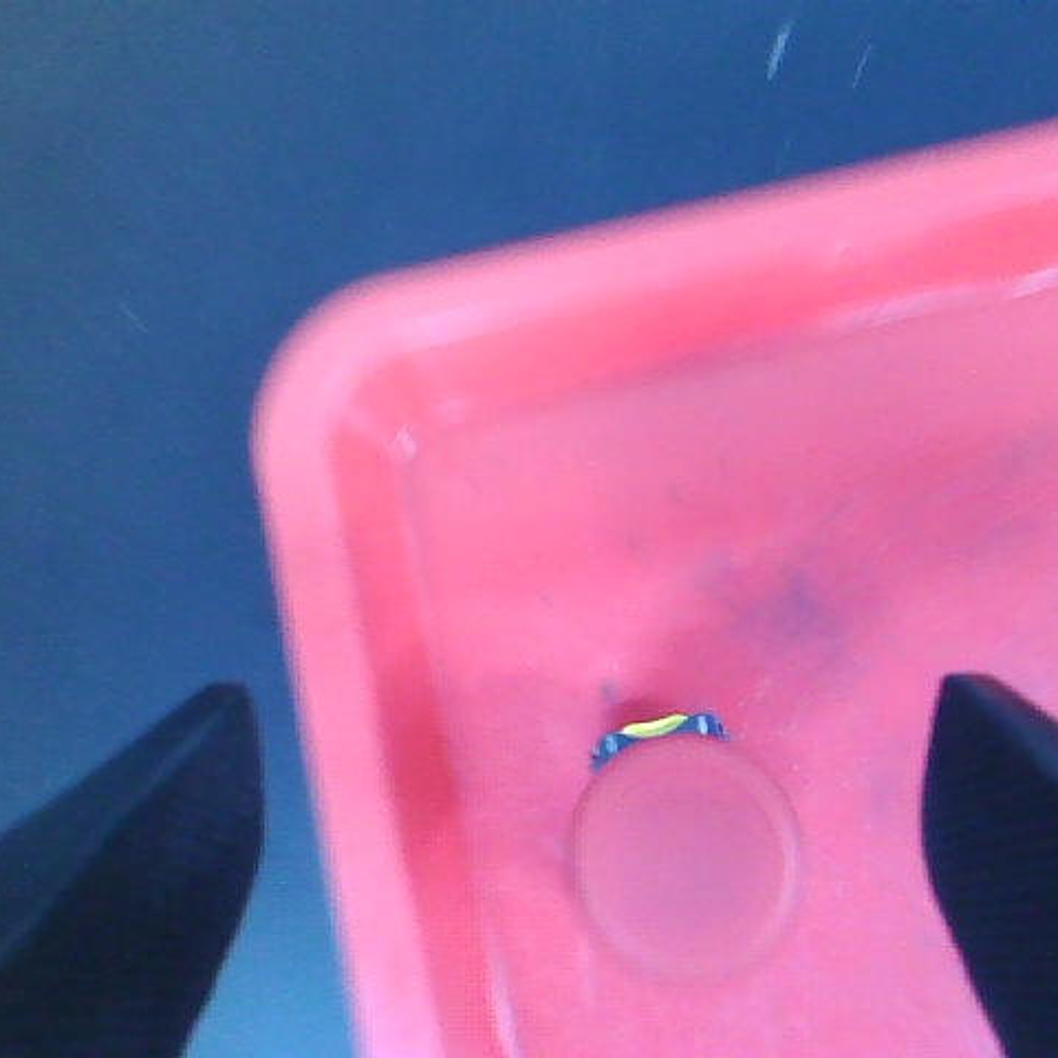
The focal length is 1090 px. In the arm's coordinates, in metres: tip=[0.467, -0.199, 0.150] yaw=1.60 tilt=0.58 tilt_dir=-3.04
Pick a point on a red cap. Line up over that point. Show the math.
Red cap: at (688, 862)
Going straight down, the gripper lands at: (612, 734)
Offset right in the image ≈ 0.012 m
Offset up in the image ≈ -0.020 m
Image right, in the arm's axes = (cos(yaw), sin(yaw)) = (cos(1.60), sin(1.60)) = (-0.029, 1.000)
Image up, in the arm's axes = (-sin(yaw), cos(yaw)) = (-1.000, -0.029)
Move = offset right × image right + offset up × image up = 0.012 × (-0.029, 1.000) + (-0.020) × (-1.000, -0.029) = (0.020, 0.013) m
Goal = tip + move = (0.467, -0.199) + (0.020, 0.013) = (0.487, -0.186) m
Distance to move = √(0.020² + 0.013²) = 0.024 m
Already lined up (within 0.02 m)? 0.024 ≥ 0.02, so no
